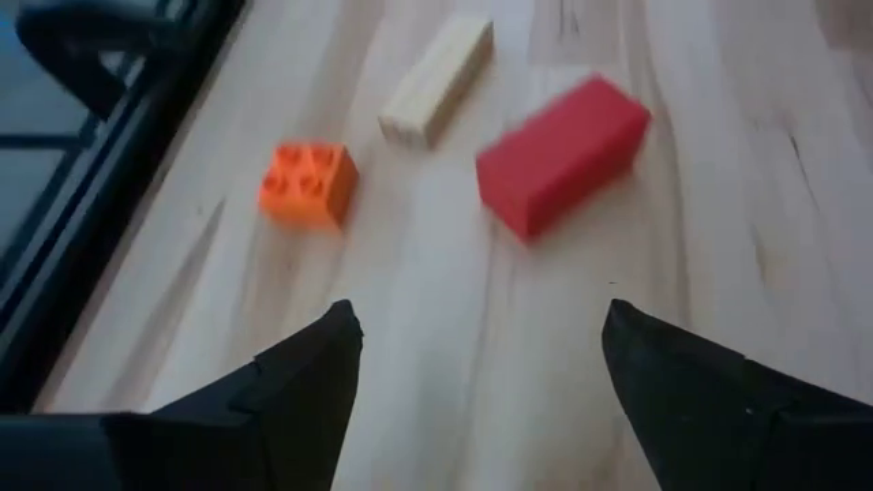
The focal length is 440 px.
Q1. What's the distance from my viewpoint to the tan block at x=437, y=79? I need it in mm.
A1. roughly 206 millimeters

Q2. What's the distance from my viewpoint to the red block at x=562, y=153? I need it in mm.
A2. roughly 158 millimeters

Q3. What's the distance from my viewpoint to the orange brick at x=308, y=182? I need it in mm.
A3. roughly 181 millimeters

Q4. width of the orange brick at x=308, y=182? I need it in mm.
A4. roughly 39 millimeters

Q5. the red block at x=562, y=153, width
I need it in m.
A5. roughly 0.038 meters

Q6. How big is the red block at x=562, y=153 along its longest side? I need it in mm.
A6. roughly 67 millimeters

